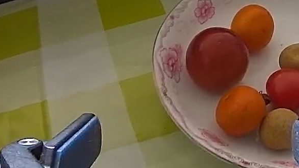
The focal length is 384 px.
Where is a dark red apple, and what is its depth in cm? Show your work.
Location: (217, 59)
Opposite edges: (194, 83), (237, 36)
Size in pixels = √((237 − 194)² + (83 − 36)²) = 64 px
Actual size ≈ 4.2 cm
Distance from the camera = focal length × actual size ÷ size in pixels = 384 × 4.2 ÷ 64 = 25.2 cm
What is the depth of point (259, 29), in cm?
27.5
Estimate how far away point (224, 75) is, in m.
0.249
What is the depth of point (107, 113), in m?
0.262
